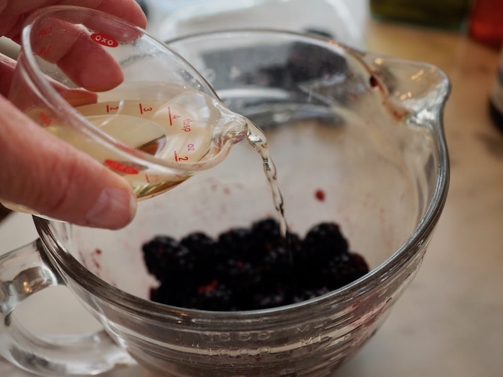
> Judging by the image, how wide do you think the small glass measuring cup near (120, 98) is?
(A) 16 cm
(B) 7 cm
B
> What is the distance between the camera and the pile of blackberries near (250, 267)?
(A) 35 cm
(B) 13 cm
(C) 21 cm
A
> How far off is the small glass measuring cup near (120, 98) from whoever took this picture?
(A) 21 cm
(B) 14 cm
(C) 9 cm
(D) 31 cm
D
> How long is the pile of blackberries near (250, 267) in reality?
(A) 8 cm
(B) 4 cm
(C) 2 cm
A
